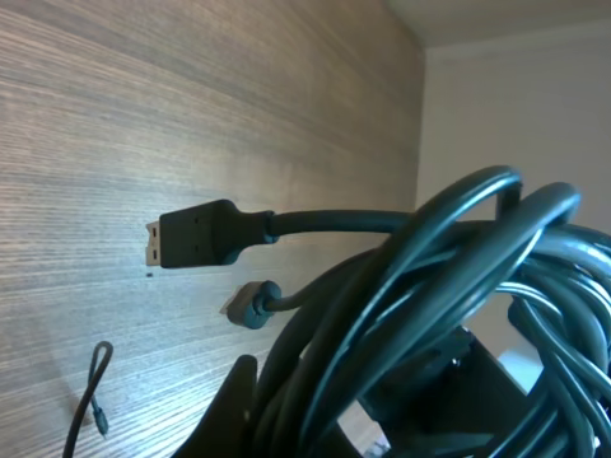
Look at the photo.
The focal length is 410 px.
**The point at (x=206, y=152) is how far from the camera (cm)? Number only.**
37.3

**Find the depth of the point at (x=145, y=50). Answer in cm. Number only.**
31.0

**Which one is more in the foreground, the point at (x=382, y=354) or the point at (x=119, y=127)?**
point at (x=382, y=354)

